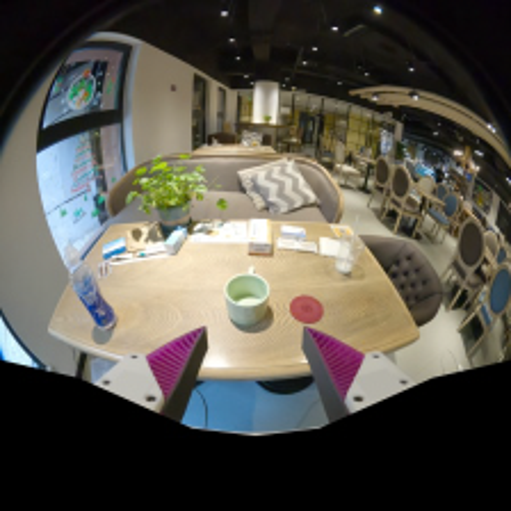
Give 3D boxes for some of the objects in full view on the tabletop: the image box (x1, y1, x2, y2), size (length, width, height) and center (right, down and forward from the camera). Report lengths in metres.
light green mug: [224, 267, 269, 326], [0.107, 0.102, 0.080], [-0.019, 0.105, 0.461] m

